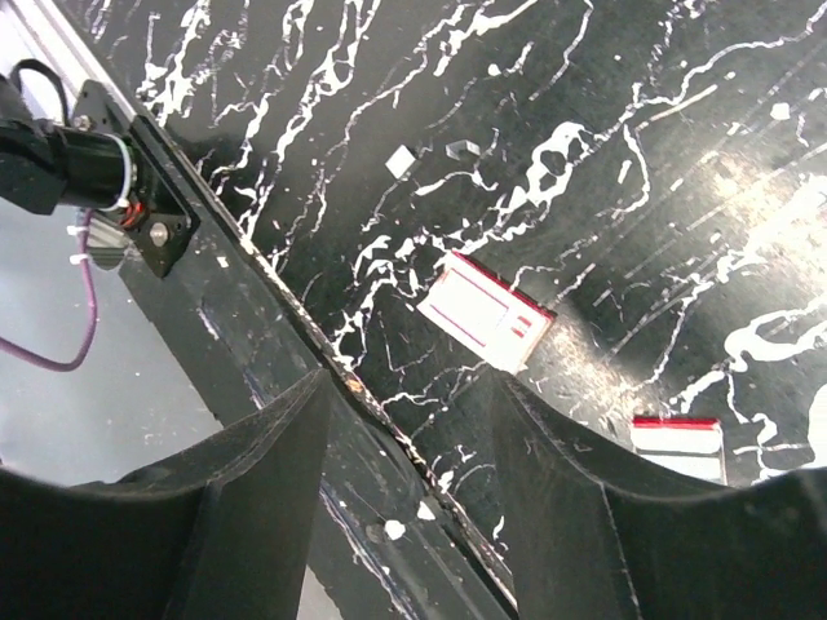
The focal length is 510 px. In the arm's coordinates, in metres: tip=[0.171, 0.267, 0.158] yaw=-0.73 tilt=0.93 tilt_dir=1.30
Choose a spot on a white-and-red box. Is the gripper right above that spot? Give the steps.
White-and-red box: pixel (489, 317)
Spot straight below the gripper: (546, 339)
Gap right in the picture ≈ -0.029 m
Gap up in the picture ≈ 0.012 m
Picture right, in the arm's axes = (cos(yaw), sin(yaw)) = (cos(-0.73), sin(-0.73)) = (0.745, -0.667)
Picture up, in the arm's axes = (-sin(yaw), cos(yaw)) = (0.667, 0.745)
Move = gap right * picture right + gap up * picture up = -0.029 * (0.745, -0.667) + 0.012 * (0.667, 0.745) = (-0.014, 0.028) m
New position = tip + move = (0.171, 0.267) + (-0.014, 0.028) = (0.157, 0.295) m
Length of the move = sqrt((-0.014)^2 + 0.028^2) = 0.031 m
Lined up (within 0.02 m)? 0.031 >= 0.02, so no
